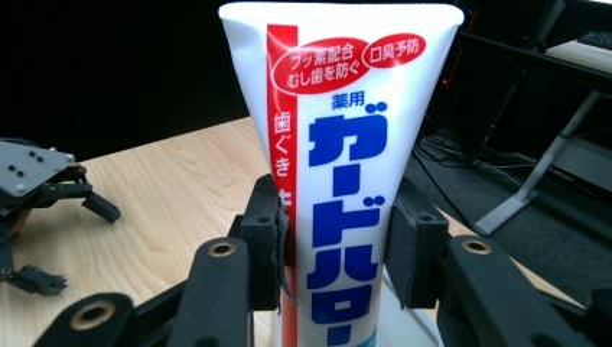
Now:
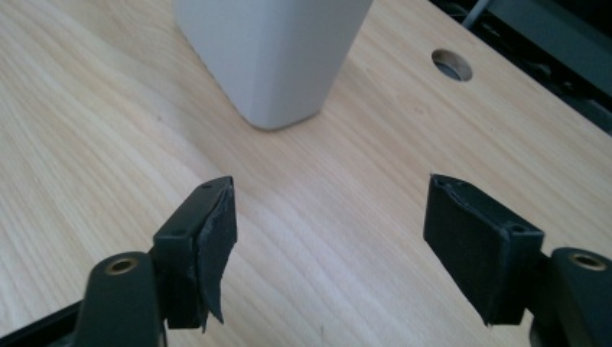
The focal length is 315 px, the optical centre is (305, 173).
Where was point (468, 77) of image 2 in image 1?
out of view
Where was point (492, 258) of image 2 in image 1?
on the gripper
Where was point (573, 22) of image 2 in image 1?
out of view
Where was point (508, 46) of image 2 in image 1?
[588, 191]
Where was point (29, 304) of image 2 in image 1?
out of view
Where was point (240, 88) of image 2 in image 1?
out of view
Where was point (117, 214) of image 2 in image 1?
out of view
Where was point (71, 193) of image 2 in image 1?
out of view
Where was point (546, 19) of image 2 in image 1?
out of view
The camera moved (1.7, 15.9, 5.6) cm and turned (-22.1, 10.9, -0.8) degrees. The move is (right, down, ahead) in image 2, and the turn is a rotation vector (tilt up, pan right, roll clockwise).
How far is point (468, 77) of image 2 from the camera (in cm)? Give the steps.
Match in image 1: out of view, so can't triangulate
Depth by eye: about 34.3 cm
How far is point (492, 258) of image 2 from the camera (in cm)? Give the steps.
Match in image 1: it moves with the camera, so can't triangulate
Depth by eye: about 6.9 cm
